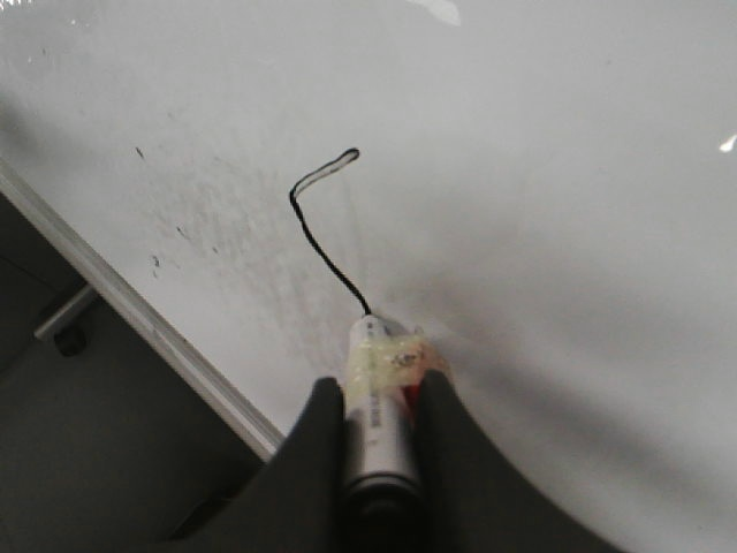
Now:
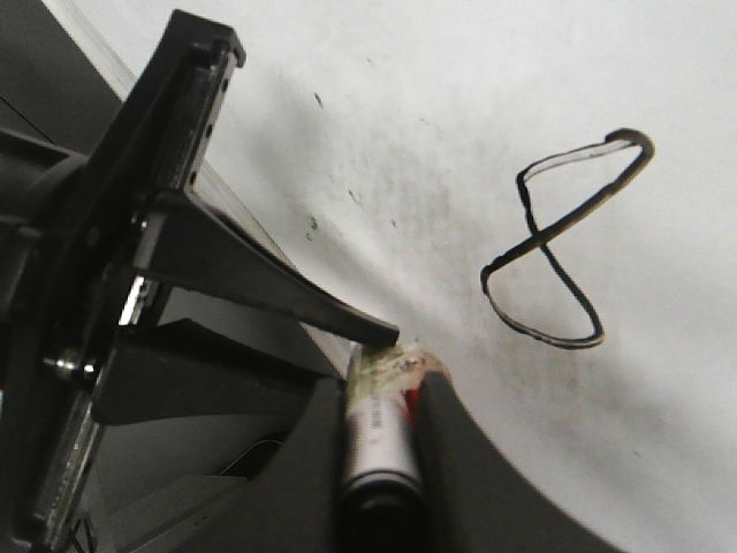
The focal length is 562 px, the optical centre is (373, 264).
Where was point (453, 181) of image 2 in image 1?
[248, 206]
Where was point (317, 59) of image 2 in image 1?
[132, 118]
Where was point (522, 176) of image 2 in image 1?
[292, 195]
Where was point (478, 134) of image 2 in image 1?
[257, 165]
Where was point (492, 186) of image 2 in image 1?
[275, 206]
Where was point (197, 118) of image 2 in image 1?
moved
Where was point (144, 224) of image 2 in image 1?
out of view
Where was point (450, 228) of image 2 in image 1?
[254, 246]
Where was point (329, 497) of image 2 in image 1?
on the gripper
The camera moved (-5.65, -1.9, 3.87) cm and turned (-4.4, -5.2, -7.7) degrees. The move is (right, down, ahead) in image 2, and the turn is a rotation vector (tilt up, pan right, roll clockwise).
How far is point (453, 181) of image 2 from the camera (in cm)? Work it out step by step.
In image 1: (248, 206)
Lens distortion: small
With the camera's turn undone = (248, 206) rotated by (4.4, 5.2, 7.7) degrees = (311, 150)
Shift in x = 311 - 453 = -142 px
Pixels from centre = 311 - 373 = -62 px
Depth = (focal length · move right - pixels from centre · move ahead) / shift = (562 · (-5.65) - (-62) · 3.87) / (-142) = (-3175.3 - (-239.94)) / (-142) = -2935.36 / (-142) = 20.7 cm
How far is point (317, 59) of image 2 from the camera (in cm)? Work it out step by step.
In image 1: (132, 118)
Lens distortion: small
With the camera's turn undone = (132, 118) rotated by (4.4, 5.2, 7.7) degrees = (209, 49)
Shift in x = 209 - 317 = -108 px
Pixels from centre = 209 - 373 = -164 px
Depth = (focal length · move right - pixels from centre · move ahead) / shift = (562 · (-5.65) - (-164) · 3.87) / (-108) = (-3175.3 - (-634.68)) / (-108) = -2540.62 / (-108) = 23.5 cm
